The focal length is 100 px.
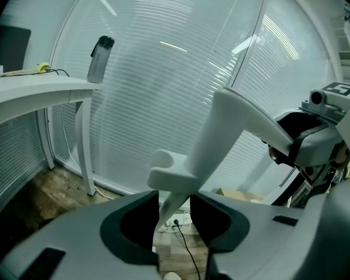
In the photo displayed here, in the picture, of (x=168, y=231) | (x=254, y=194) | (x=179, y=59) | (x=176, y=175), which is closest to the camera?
(x=176, y=175)

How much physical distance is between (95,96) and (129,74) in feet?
0.752

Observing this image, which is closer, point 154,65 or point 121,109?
point 154,65

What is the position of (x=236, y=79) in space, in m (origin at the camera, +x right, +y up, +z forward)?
(0.305, 0.305, 0.400)

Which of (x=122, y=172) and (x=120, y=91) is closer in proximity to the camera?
(x=120, y=91)

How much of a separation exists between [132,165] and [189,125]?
0.447 metres

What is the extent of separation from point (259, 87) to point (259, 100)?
74 mm

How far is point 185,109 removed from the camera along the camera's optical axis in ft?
1.540

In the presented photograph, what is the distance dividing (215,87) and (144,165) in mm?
603

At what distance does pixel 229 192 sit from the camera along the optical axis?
680 millimetres

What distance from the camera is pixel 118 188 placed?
695 millimetres

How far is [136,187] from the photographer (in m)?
0.702

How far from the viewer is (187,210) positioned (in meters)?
0.790

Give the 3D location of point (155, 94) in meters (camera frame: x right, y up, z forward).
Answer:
(-0.092, 0.214, 0.443)

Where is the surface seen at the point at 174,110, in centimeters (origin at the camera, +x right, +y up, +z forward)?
(-0.5, 14.5, 47.3)

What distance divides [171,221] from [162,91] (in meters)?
0.925

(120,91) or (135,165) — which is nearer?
(120,91)

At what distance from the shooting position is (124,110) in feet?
1.544

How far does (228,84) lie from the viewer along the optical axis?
0.413 metres

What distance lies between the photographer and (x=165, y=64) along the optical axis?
1.266ft

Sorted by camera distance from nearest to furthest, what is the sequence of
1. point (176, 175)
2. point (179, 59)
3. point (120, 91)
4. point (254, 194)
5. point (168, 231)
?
point (176, 175), point (179, 59), point (120, 91), point (168, 231), point (254, 194)

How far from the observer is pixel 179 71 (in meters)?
0.398

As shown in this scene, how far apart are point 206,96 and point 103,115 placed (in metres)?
0.557
